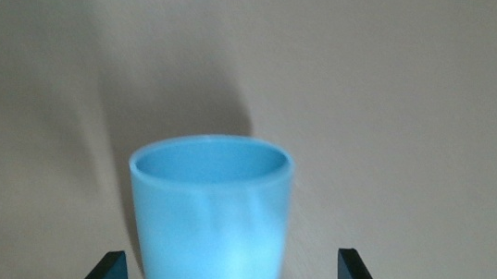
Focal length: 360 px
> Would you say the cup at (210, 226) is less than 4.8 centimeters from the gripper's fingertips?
yes
